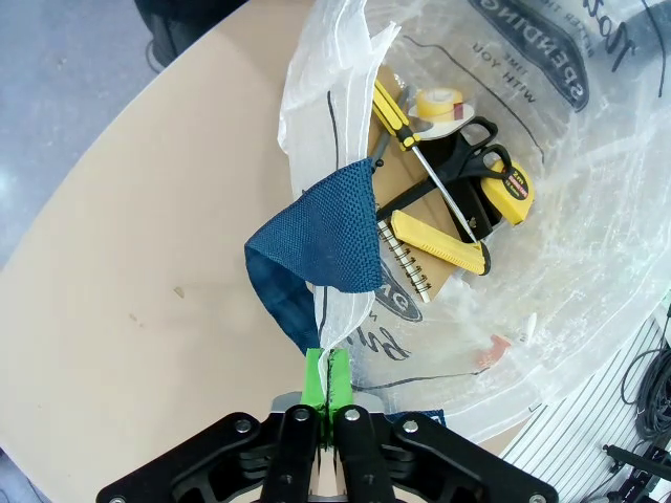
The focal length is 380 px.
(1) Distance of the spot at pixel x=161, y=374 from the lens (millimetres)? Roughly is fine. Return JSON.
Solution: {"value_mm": 354}
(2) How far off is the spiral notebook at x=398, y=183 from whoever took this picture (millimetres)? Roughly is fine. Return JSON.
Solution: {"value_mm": 309}
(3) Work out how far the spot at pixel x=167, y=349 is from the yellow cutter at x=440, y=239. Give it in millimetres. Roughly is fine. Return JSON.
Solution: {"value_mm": 285}
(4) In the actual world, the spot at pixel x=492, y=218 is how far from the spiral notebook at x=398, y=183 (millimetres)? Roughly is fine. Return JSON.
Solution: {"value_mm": 121}
